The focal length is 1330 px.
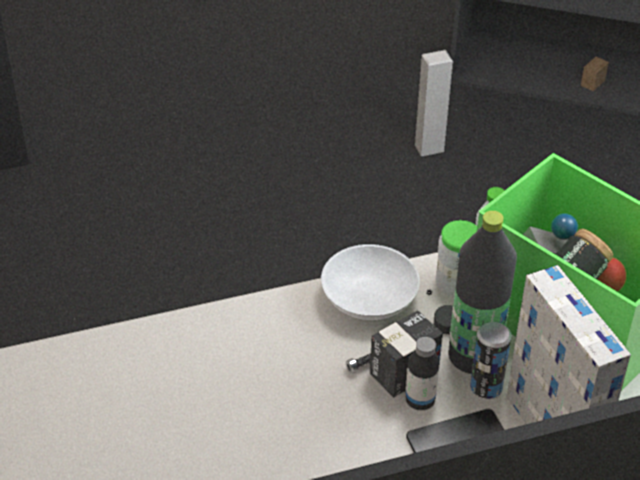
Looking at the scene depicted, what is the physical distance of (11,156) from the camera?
3.568 m

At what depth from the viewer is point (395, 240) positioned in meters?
3.410

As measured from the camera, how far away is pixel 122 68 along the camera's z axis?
3926mm

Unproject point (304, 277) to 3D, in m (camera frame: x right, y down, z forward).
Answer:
(-0.039, 0.094, 3.311)

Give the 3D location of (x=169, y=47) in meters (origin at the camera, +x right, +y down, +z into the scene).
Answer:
(-0.455, -0.582, 4.004)

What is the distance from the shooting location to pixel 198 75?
390.5cm

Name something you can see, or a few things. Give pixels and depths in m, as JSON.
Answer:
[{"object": "ball", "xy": [564, 226], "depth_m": 2.155}]

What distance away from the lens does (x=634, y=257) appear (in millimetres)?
2215

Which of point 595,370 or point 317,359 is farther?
point 317,359

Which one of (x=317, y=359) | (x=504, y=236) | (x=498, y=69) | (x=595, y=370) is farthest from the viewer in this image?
(x=498, y=69)

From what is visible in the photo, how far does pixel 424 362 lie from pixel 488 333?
0.110 meters

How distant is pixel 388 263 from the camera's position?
231.7cm

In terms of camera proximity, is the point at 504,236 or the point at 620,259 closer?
the point at 504,236

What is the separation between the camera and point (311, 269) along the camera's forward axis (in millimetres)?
3332

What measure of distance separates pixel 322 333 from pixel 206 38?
199.7cm

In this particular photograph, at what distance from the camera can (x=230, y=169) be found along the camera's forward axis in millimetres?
3603

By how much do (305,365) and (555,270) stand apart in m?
0.465

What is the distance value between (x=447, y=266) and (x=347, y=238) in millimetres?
1177
